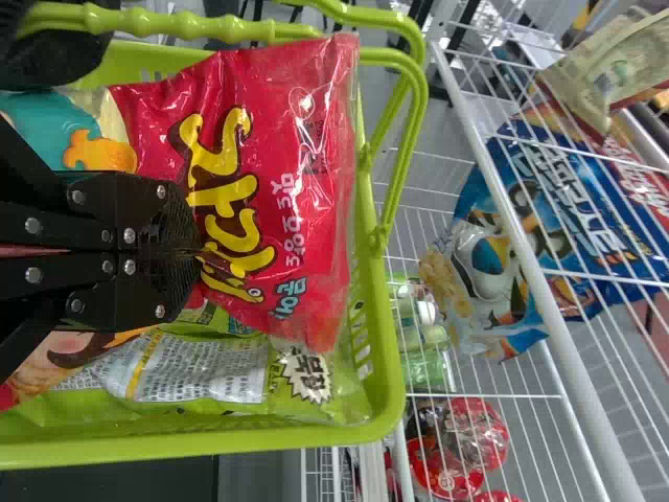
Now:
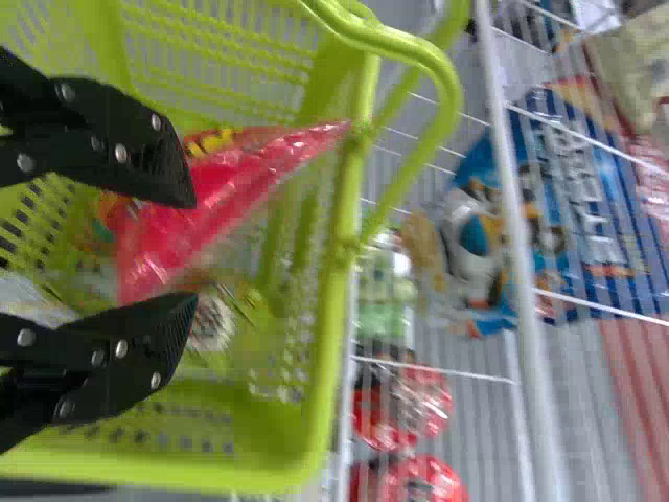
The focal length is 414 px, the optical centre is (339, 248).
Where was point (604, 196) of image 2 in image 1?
[592, 195]
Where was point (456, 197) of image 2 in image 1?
[461, 228]
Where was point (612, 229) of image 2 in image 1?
[608, 221]
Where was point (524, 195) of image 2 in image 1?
[520, 212]
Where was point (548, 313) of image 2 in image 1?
[574, 311]
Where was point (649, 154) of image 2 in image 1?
[620, 153]
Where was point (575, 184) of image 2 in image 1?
[563, 191]
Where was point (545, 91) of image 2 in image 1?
[516, 122]
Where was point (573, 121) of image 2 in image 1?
[546, 140]
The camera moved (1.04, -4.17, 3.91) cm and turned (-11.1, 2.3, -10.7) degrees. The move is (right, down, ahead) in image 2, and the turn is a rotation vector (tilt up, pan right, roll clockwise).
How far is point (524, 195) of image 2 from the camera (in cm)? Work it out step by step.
Match in image 1: (520, 212)
Lens distortion: small
Corrected for the turn = (520, 212) rotated by (11.1, -2.3, 10.7) degrees = (516, 164)
Parallax in y = 164 - 195 = -31 px
Pixels from centre = 164 - 248 = -84 px
Depth = (focal length × move down - pixels from centre × move ahead) / parallax = (414 × (-4.17) - (-84) × 3.91) / (-31) = (-1726.38 - (-328.44)) / (-31) = -1397.94 / (-31) = 45.1 cm
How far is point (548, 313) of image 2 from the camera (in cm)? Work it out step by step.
Match in image 1: (574, 311)
Lens distortion: small
Corrected for the turn = (574, 311) rotated by (11.1, -2.3, 10.7) degrees = (540, 270)
Parallax in y = 270 - 313 = -43 px
Pixels from centre = 270 - 248 = 22 px
Depth = (focal length × move down - pixels from centre × move ahead) / parallax = (414 × (-4.17) - 22 × 3.91) / (-43) = (-1726.38 - 86.02) / (-43) = -1812.4 / (-43) = 42.1 cm
